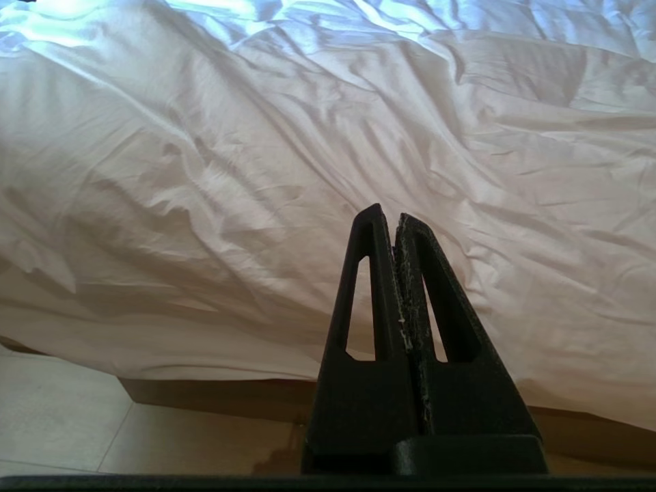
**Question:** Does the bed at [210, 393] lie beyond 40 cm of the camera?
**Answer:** Yes.

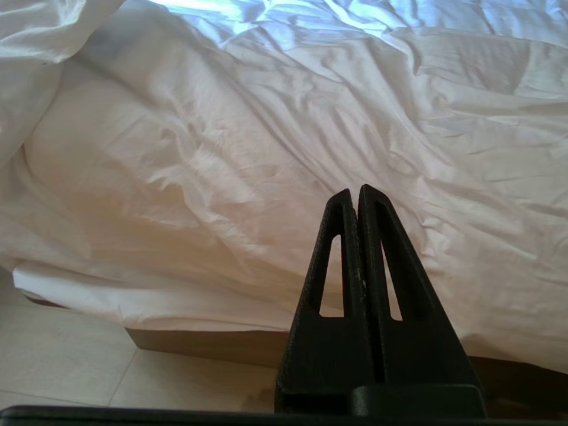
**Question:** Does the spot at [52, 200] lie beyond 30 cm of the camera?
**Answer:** Yes.

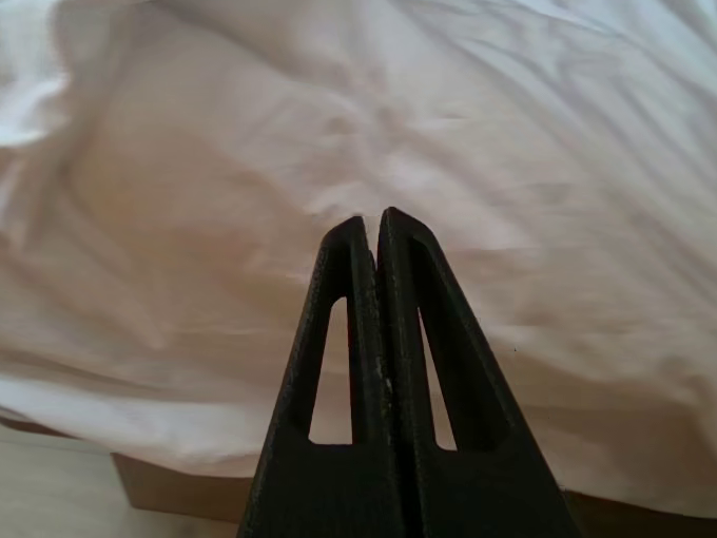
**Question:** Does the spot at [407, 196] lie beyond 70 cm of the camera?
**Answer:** No.

